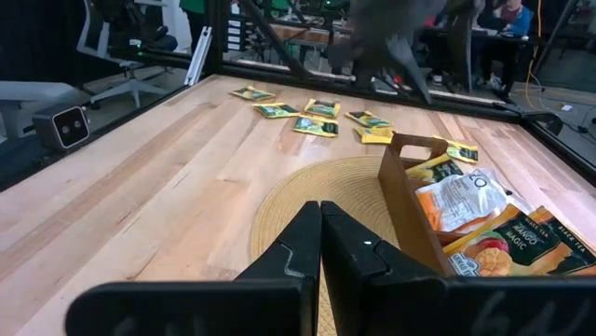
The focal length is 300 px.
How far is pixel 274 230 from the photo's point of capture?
11.95 inches

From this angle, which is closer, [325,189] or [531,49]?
[325,189]

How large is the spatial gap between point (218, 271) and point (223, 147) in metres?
0.22

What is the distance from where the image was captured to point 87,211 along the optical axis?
0.977ft

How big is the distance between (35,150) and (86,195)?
0.12 metres

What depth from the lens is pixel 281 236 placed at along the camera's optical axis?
0.253 feet

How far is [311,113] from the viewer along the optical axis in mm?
580

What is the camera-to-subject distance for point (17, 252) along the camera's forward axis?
0.820 feet

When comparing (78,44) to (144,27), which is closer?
(144,27)

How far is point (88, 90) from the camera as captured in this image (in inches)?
108.95

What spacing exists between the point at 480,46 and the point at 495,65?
300 millimetres

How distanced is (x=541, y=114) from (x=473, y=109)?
0.13m

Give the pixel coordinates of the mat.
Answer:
[321,184]

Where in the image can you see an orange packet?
[507,246]

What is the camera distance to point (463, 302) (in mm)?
36

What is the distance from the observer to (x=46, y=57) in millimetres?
2348

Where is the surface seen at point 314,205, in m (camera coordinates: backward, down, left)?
(-0.102, 0.013, -0.006)

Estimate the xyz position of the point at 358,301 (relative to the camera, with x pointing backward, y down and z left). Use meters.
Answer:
(-0.063, 0.028, -0.013)
